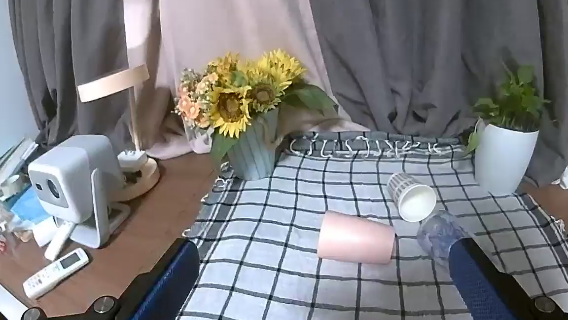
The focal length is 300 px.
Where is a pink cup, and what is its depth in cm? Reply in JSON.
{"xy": [353, 239], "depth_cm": 41.4}
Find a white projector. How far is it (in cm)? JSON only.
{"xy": [76, 179], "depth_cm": 39.3}
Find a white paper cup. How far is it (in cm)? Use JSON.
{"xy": [416, 199], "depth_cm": 51.2}
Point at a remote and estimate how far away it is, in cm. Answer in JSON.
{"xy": [79, 259], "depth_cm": 39.7}
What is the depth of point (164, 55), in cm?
72.6
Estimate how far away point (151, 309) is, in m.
0.067
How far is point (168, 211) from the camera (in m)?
0.568
